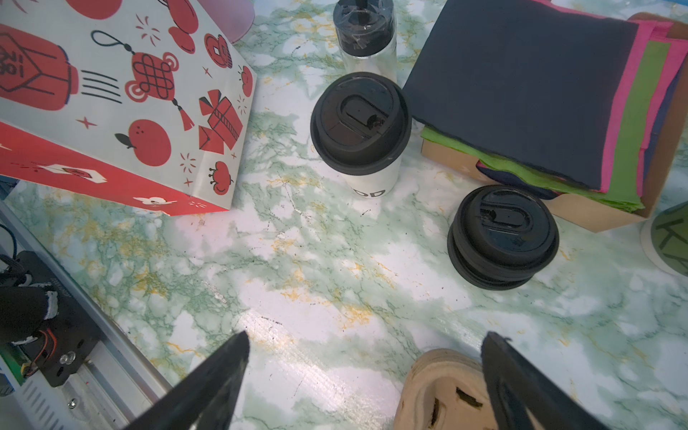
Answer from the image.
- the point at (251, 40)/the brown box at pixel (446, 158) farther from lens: the point at (251, 40)
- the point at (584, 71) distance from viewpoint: 24.9 cm
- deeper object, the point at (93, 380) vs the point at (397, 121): the point at (93, 380)
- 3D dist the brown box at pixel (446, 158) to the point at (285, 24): 35.7 cm
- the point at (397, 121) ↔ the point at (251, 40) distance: 37.7 cm
